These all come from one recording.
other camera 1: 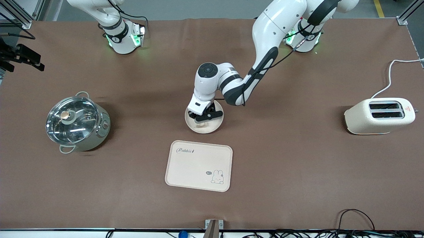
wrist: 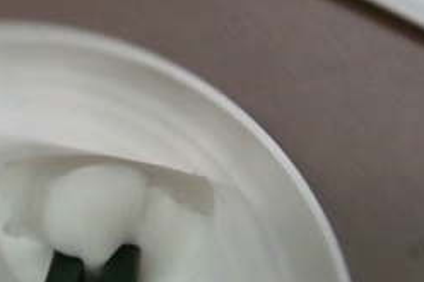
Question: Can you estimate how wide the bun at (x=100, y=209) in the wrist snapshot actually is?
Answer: 0.026 metres

